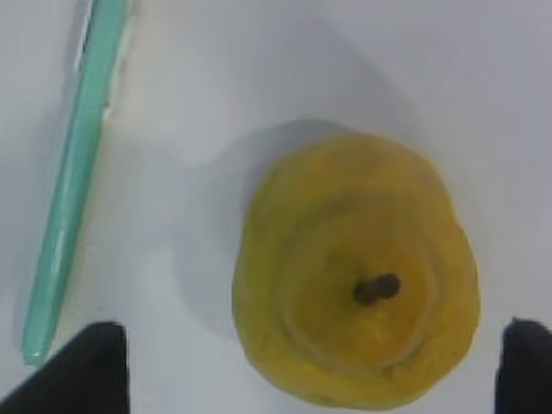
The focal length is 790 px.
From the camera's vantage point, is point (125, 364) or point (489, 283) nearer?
point (125, 364)

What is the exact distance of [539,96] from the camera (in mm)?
237

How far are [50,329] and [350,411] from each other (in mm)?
99

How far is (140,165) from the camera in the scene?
24.0 cm

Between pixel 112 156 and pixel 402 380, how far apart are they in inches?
4.25

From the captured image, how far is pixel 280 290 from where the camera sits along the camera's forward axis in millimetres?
186

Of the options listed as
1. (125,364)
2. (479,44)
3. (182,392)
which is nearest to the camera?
(125,364)

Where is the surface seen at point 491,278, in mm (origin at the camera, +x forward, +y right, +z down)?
(252, 68, 23)

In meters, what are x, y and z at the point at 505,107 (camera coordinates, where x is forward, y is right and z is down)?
(0.238, 0.069, -0.030)

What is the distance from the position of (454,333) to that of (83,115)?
0.385 ft

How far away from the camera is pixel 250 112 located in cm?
23.6

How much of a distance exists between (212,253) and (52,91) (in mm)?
68

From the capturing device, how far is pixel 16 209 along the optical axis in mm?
244

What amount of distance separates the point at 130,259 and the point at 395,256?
0.346 ft

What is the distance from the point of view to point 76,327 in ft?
0.835

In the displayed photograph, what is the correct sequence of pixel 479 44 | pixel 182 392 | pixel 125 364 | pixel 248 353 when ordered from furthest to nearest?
pixel 182 392 > pixel 479 44 > pixel 248 353 > pixel 125 364

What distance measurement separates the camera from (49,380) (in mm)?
100

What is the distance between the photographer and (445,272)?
7.46 inches

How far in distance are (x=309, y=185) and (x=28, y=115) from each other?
0.091 metres

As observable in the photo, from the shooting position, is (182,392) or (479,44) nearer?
(479,44)

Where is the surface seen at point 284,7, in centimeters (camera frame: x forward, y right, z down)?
(22.9, 0.2, -5.8)

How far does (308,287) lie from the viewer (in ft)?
0.566
